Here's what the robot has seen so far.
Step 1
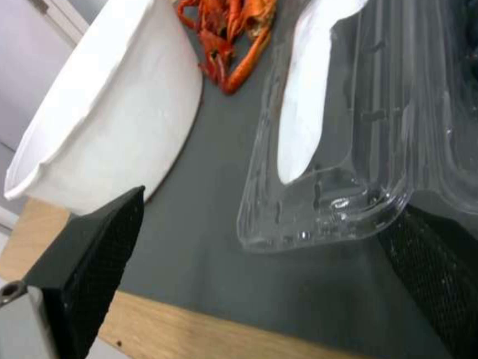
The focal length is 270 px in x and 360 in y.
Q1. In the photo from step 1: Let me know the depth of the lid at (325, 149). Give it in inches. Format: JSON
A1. {"result_in": 6.0}

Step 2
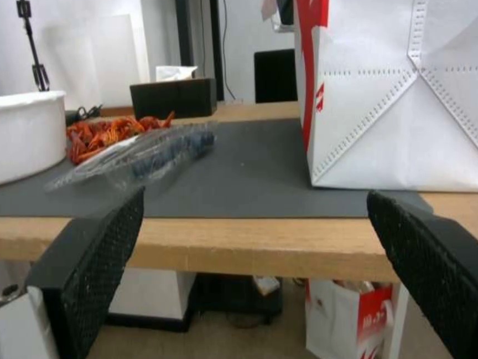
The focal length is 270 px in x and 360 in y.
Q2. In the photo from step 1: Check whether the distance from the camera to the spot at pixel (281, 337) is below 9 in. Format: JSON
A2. {"result": true}

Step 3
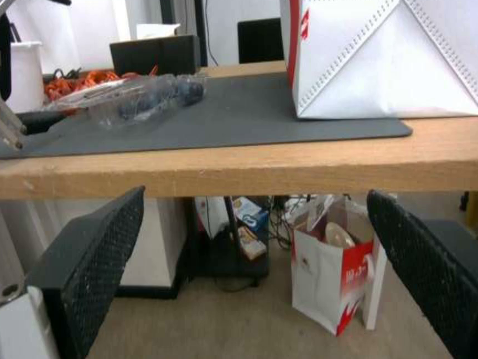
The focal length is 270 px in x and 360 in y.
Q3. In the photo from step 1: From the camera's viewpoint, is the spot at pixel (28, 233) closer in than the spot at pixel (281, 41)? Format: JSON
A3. {"result": false}

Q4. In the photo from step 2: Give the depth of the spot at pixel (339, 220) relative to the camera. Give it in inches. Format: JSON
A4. {"result_in": 10.2}

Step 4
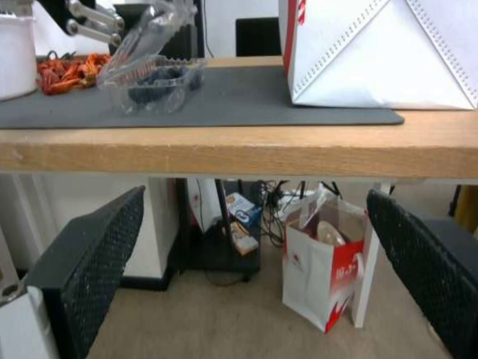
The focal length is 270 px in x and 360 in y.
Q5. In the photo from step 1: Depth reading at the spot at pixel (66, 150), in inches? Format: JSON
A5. {"result_in": 7.7}

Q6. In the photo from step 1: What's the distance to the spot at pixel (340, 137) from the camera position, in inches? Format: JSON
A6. {"result_in": 5.9}

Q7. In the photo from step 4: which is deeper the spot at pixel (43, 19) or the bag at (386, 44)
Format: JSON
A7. {"result": "spot at pixel (43, 19)"}

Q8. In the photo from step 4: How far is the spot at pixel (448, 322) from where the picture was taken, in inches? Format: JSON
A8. {"result_in": 3.1}

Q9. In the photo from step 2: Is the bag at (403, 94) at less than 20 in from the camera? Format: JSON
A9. {"result": true}

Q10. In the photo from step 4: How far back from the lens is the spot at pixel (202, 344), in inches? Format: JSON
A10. {"result_in": 39.6}

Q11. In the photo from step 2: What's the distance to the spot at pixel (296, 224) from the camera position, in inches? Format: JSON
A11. {"result_in": 10.3}

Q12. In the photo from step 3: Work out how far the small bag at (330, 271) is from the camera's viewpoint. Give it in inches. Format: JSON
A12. {"result_in": 37.9}

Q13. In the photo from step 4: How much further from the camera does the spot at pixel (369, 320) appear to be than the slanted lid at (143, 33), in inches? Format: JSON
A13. {"result_in": 31.1}

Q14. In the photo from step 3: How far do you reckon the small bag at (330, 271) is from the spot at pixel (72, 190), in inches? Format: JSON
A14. {"result_in": 35.0}

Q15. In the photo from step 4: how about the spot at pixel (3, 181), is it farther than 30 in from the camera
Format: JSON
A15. {"result": true}

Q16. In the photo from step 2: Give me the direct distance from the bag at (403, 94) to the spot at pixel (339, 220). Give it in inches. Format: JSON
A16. {"result_in": 4.6}

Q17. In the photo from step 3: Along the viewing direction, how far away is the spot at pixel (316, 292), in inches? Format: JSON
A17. {"result_in": 40.8}

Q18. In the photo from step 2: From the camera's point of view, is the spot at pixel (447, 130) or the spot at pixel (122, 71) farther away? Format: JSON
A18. {"result": "spot at pixel (122, 71)"}

